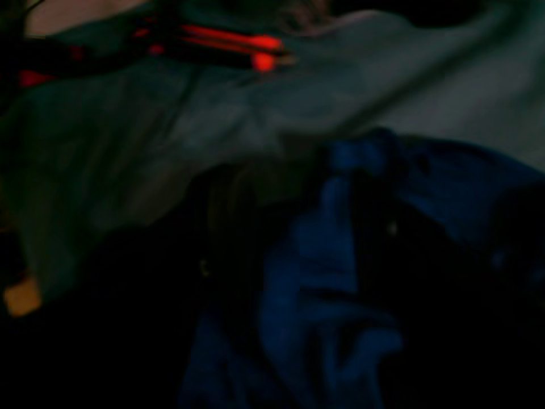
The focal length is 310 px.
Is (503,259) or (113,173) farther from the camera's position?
(113,173)

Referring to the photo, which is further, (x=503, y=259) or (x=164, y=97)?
(x=164, y=97)

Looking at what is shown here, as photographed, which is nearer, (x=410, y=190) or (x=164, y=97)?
(x=410, y=190)

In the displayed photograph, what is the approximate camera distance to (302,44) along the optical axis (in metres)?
0.29

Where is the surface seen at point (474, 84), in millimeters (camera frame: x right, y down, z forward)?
(168, -99, 243)

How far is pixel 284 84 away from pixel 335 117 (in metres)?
0.06

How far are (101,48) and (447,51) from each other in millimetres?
326

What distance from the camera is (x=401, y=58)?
0.880 ft

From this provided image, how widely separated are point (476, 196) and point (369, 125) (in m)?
0.10

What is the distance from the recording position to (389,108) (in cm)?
24.9

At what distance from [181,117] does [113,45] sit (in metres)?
0.12

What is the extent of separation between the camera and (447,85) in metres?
0.25

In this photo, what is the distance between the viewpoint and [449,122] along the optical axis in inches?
9.17

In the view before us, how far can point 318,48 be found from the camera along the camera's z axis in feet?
0.94

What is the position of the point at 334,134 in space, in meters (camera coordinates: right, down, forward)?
(0.050, -0.056, 0.247)

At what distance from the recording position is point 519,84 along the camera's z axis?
23.7 cm

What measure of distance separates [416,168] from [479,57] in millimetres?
140

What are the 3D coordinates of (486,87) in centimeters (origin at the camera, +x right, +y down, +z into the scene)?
(17.6, -9.6, 24.0)

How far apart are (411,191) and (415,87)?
105 mm

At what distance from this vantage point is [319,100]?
10.34 inches

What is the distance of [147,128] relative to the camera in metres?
0.28
